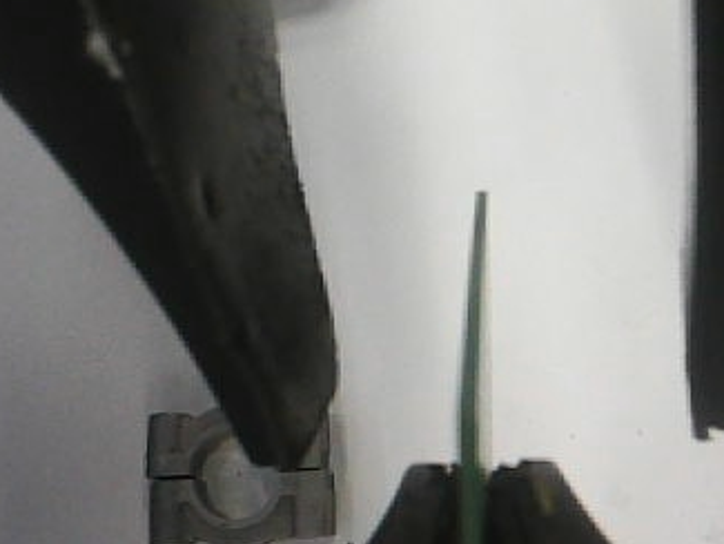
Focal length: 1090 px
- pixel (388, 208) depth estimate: 0.343 m
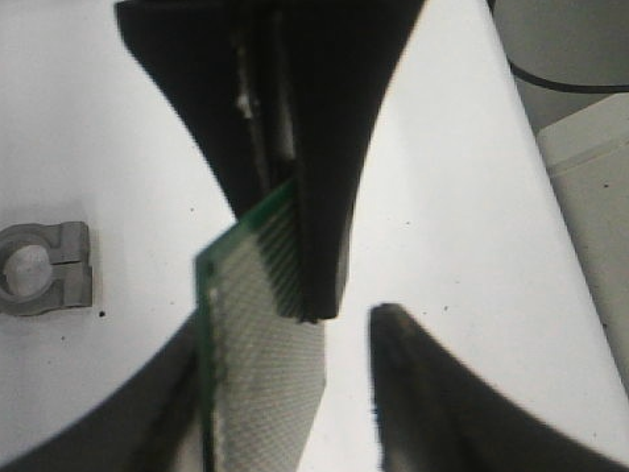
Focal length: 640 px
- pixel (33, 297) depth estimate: 0.275 m
